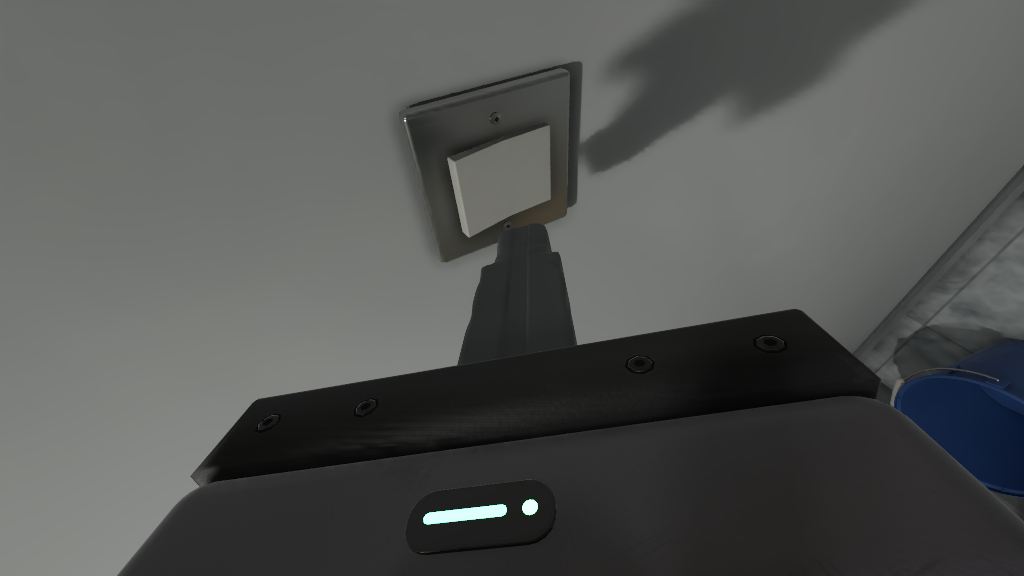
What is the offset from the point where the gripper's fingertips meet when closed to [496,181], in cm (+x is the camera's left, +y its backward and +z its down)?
(1.5, -1.7, -3.6)

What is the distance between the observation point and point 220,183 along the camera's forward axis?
160 mm

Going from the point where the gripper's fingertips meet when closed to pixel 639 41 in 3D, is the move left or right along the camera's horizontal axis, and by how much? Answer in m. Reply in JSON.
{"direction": "right", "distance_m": 0.060}

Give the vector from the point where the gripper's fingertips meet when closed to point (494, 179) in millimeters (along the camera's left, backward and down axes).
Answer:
(16, -15, -37)

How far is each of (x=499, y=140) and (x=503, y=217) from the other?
0.139ft

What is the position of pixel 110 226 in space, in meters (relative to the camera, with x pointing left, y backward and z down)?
(0.154, -0.152, -0.024)

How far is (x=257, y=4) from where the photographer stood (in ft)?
0.438

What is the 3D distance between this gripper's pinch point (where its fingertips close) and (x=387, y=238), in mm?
79

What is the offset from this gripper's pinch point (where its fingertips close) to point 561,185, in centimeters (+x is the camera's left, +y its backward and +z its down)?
(-2.2, -4.8, -4.2)

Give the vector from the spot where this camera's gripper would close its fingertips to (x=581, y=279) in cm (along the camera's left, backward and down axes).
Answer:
(-4.8, -13.1, 1.1)

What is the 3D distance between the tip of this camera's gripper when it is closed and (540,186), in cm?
5.3

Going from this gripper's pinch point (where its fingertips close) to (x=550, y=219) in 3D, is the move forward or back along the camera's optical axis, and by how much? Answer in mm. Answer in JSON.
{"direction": "forward", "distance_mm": 60}

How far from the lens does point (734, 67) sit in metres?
0.253

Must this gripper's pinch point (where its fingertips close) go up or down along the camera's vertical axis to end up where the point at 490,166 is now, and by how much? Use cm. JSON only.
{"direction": "up", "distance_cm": 4.2}

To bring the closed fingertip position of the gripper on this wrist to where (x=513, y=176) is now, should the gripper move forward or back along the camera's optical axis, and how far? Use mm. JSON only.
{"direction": "forward", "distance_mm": 21}

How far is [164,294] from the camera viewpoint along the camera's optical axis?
17.6 centimetres

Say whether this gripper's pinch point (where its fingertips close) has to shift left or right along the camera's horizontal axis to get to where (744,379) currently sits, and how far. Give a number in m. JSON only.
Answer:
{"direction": "right", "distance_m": 0.028}

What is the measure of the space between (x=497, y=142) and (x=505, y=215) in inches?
1.63

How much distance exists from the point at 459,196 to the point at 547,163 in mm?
53

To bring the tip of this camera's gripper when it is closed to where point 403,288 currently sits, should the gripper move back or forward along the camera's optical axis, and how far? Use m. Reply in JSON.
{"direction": "forward", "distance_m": 0.053}
